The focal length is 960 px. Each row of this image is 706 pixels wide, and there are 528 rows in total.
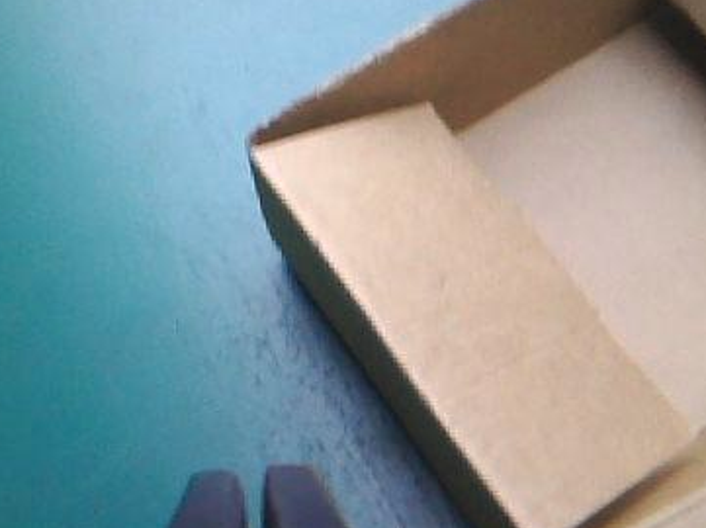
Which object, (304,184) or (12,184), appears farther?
(12,184)

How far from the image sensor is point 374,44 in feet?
1.62

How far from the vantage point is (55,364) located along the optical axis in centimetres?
43.4

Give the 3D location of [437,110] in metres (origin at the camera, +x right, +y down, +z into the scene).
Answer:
(0.035, -0.065, 0.421)

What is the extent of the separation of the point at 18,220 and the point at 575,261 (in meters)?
0.26

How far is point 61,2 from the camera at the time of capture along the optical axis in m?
0.51

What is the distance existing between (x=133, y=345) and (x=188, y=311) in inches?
1.16

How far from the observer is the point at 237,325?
440 millimetres

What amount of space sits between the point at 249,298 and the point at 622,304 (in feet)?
0.54

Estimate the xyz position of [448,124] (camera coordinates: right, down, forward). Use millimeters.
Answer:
(43, -63, 448)

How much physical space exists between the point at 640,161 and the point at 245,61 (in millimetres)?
196

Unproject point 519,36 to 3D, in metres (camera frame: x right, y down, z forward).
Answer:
(0.066, -0.092, 0.406)

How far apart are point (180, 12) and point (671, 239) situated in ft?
0.87

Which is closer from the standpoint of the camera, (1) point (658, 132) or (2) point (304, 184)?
(2) point (304, 184)

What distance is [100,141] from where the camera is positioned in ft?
1.57

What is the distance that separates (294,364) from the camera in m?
0.43

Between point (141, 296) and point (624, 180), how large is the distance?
0.23m

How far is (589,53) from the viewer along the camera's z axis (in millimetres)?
484

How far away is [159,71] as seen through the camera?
49.3 centimetres

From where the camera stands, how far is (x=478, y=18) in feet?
1.20
